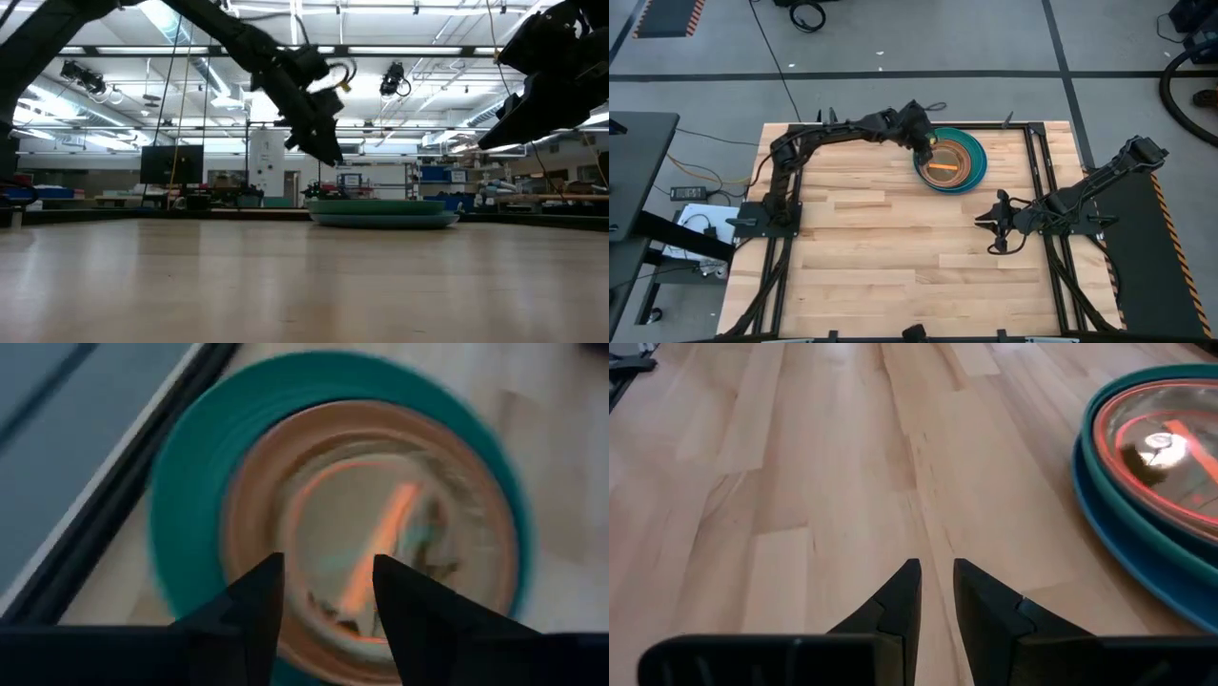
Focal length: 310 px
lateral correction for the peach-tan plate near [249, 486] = left
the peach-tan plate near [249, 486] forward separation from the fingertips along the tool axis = 2.8 inches
